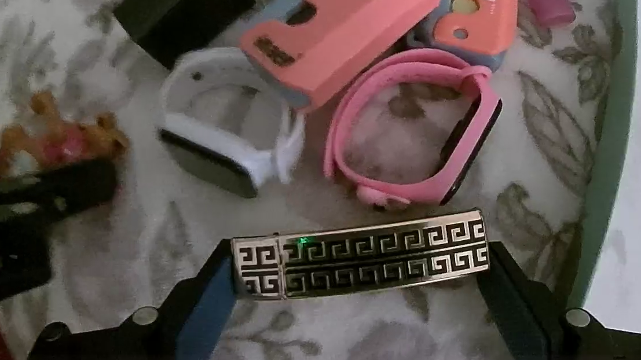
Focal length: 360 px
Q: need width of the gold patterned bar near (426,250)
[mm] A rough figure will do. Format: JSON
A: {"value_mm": 18}
